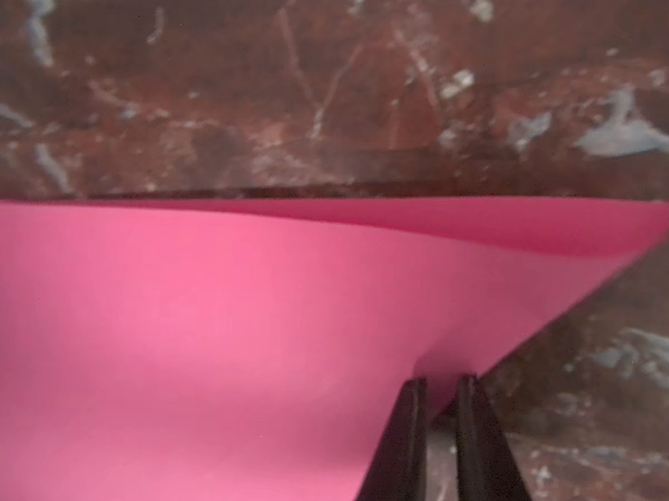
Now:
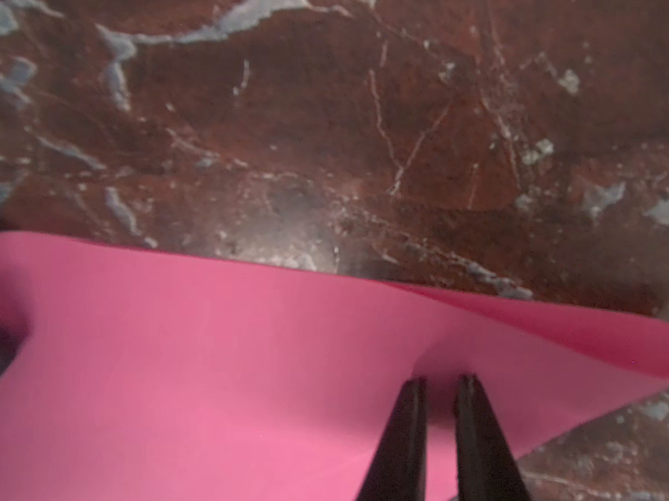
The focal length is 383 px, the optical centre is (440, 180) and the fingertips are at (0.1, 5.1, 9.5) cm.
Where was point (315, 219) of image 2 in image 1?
[239, 167]
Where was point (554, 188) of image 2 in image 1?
[477, 121]
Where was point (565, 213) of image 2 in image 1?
[491, 147]
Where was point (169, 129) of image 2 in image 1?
[90, 83]
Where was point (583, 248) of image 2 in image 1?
[512, 184]
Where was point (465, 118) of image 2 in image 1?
[379, 53]
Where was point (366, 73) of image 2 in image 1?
[276, 13]
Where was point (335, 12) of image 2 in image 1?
out of view
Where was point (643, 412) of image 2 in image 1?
[593, 360]
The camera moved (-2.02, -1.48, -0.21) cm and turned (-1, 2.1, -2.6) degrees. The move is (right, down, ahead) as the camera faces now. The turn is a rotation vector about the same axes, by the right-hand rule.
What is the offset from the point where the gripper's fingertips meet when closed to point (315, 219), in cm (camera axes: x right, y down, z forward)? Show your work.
Match in image 1: (239, 167)
Lens distortion: small
With the camera's turn undone = (239, 167) rotated by (1, -2.1, 2.6) degrees = (222, 150)
Parallax in x = 222 - 315 = -93 px
Pixels from centre = 222 - 440 = -218 px
Depth = (focal length * move right - pixels from centre * move ahead) / parallax = (383 * (-2.02) - (-218) * (-0.21)) / (-93) = (-773.66 - 45.78) / (-93) = -819.44 / (-93) = 8.8 cm
Right of the camera = (x - centre x) * depth / focal length = (315 - 440) * 8.8 / 383 = -2.9 cm
Down from the camera = (y - centre y) * depth / focal length = (219 - 180) * 8.8 / 383 = 0.9 cm
From the fingertips = (right, down, depth) - fingertips = (-2.9, 0.9, 8.8) - (0.1, 5.1, 9.5) = (-3.0, -4.2, -0.7) cm
Would closing now pinch that exact spot? no
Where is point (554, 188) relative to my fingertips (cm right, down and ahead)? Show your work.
Match in image 1: (477, 121)
Lens distortion: small
With the camera's turn undone = (477, 121) rotated by (1, -2.1, 2.6) degrees = (466, 116)
Parallax in x = 466 - 554 = -88 px
Pixels from centre = 466 - 440 = 26 px
Depth = (focal length * move right - pixels from centre * move ahead) / parallax = (383 * (-2.02) - 26 * (-0.21)) / (-88) = (-773.66 - (-5.46)) / (-88) = -768.2 / (-88) = 8.7 cm
Right of the camera = (x - centre x) * depth / focal length = (554 - 440) * 8.7 / 383 = 2.6 cm
Down from the camera = (y - centre y) * depth / focal length = (188 - 180) * 8.7 / 383 = 0.2 cm
From the fingertips = (right, down, depth) - fingertips = (2.6, 0.2, 8.7) - (0.1, 5.1, 9.5) = (2.5, -4.9, -0.8) cm
Would closing now pinch that exact spot? no
